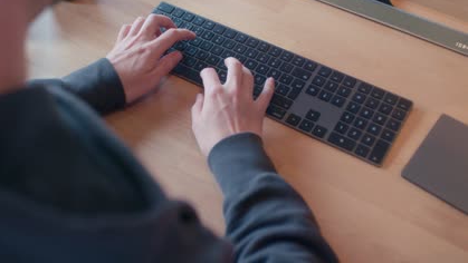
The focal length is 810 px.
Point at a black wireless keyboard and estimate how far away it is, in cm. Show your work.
Pixel: (296, 87)
Endpoints: (153, 11), (394, 136)
Apparent size = sqrt((394 - 153)**2 + (136 - 11)**2) = 271 px
Physical size ~ 39.0 cm
Depth = focal length * physical size / apparent size = 810 * 39.0 / 271 = 116.6 cm
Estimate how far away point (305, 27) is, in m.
1.29
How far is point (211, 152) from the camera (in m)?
1.11
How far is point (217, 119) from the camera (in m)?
1.14
